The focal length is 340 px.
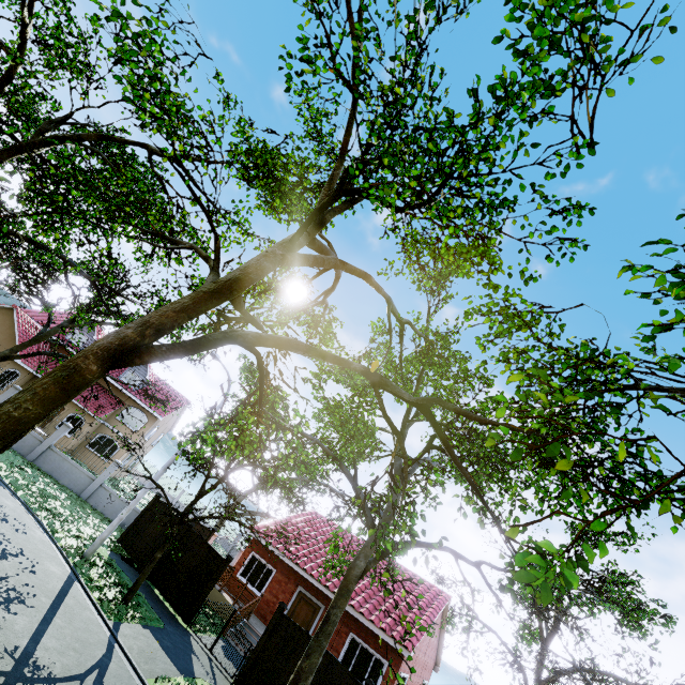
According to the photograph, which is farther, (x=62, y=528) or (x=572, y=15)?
(x=62, y=528)

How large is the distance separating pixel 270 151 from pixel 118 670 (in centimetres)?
1403

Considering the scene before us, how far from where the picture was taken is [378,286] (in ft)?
30.6

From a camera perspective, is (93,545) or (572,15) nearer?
(572,15)

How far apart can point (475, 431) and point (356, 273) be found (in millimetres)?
7215

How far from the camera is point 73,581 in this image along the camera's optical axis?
10961 mm

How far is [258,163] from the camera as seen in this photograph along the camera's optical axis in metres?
9.93

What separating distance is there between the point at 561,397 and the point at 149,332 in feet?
17.1

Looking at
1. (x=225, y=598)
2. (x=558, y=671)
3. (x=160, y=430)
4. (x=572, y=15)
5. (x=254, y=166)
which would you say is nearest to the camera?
(x=572, y=15)

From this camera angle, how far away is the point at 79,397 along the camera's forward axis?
92.7 ft

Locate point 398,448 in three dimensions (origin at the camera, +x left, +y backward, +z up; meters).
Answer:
(-2.28, -13.91, -4.32)

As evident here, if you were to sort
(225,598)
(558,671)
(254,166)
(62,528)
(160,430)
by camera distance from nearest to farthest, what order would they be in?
(254,166) < (558,671) < (62,528) < (225,598) < (160,430)

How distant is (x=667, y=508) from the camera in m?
2.71

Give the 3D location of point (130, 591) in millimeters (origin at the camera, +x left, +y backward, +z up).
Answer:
(7264, -11711, -8509)

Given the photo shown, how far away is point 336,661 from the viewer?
1110cm

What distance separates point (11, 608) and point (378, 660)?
14.0 metres

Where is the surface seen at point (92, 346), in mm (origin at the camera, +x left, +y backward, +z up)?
(3472, -4758, -52)

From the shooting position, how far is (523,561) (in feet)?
7.41

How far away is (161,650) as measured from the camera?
34.6ft

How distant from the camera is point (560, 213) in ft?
20.4

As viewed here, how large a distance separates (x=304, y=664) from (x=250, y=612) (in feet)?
27.9

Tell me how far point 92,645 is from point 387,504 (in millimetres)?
8841

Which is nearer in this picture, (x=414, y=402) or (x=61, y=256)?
(x=414, y=402)
